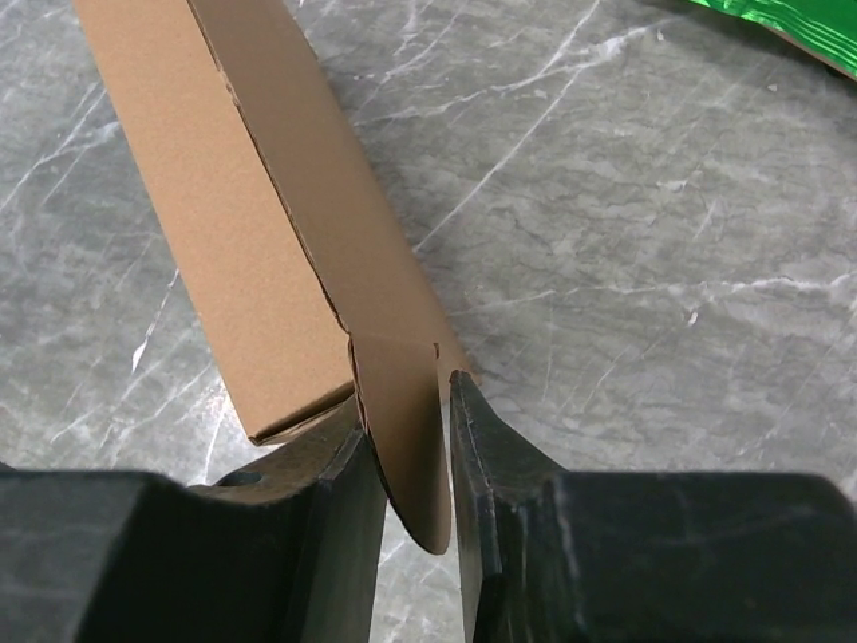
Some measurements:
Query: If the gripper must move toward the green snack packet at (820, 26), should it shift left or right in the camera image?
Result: right
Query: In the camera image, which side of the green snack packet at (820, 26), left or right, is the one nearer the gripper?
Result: left
